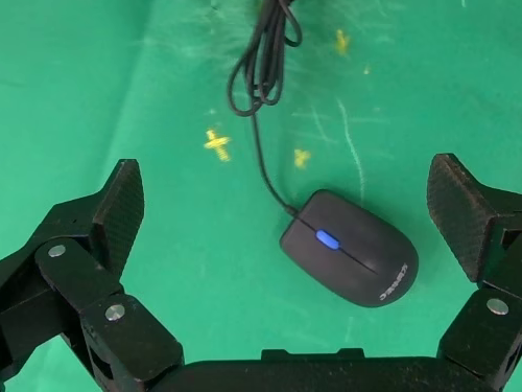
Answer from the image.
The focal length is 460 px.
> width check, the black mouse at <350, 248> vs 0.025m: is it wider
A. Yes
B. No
A
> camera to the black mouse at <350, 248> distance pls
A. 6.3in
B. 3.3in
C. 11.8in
C
